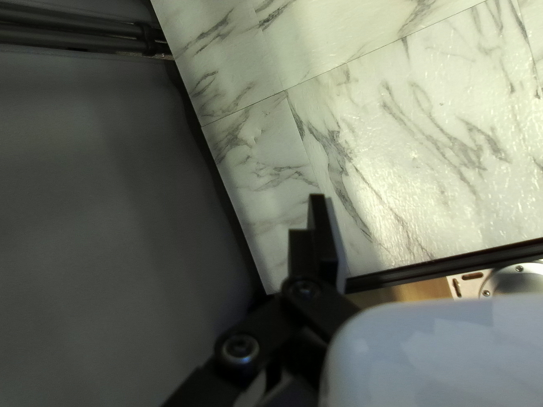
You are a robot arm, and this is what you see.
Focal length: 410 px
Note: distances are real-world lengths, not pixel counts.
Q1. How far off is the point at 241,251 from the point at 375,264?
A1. 228 millimeters

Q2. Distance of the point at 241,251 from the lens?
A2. 709 millimeters

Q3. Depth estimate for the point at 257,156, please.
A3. 654 millimeters

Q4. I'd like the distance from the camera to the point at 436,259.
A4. 591 millimeters

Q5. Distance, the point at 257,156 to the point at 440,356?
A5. 598 millimeters

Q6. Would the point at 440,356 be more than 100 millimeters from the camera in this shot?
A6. no

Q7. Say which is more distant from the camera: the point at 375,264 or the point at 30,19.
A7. the point at 375,264

